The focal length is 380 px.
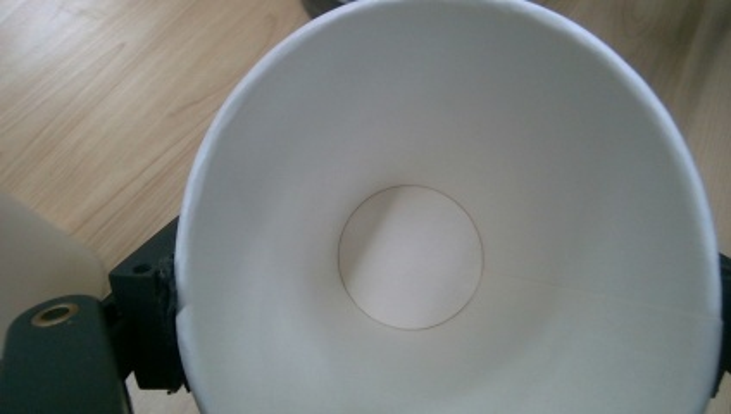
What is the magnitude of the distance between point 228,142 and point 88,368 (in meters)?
0.04

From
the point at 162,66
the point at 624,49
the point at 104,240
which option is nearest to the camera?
the point at 104,240

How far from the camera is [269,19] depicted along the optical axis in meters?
0.25

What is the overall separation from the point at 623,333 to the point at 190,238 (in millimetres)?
80

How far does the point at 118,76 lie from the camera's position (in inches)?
8.78

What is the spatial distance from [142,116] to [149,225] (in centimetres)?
6.8

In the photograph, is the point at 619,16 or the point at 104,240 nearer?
the point at 104,240

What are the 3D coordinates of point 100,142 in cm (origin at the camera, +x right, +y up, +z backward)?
(-14.8, 3.6, -20.7)

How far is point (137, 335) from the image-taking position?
2.44 inches

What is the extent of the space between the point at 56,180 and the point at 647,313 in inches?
9.97

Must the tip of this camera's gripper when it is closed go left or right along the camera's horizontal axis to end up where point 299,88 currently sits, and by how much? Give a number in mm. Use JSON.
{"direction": "left", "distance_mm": 22}

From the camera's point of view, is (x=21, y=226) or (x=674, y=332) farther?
(x=21, y=226)

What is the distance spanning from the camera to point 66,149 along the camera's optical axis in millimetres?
204

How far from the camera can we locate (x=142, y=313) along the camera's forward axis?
61 mm

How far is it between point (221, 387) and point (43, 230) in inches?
5.21

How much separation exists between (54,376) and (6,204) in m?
0.11

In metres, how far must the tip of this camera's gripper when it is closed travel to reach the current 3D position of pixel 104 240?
0.16

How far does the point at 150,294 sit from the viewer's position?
0.06 m

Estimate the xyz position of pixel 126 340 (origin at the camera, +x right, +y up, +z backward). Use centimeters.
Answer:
(-3.9, -2.2, -6.1)

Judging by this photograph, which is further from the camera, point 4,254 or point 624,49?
point 624,49

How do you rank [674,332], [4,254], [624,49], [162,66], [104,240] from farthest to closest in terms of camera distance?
[624,49] → [162,66] → [104,240] → [4,254] → [674,332]

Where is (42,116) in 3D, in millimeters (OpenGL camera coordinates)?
(-182, 51, -209)

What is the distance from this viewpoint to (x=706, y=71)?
28.0 cm

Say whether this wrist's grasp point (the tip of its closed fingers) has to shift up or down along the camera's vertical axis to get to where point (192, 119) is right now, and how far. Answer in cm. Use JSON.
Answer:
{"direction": "up", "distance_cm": 5.9}

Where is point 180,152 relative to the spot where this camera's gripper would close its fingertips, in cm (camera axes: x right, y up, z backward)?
(-11.4, 3.8, -9.7)

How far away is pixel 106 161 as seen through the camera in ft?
0.67

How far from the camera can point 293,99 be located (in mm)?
72
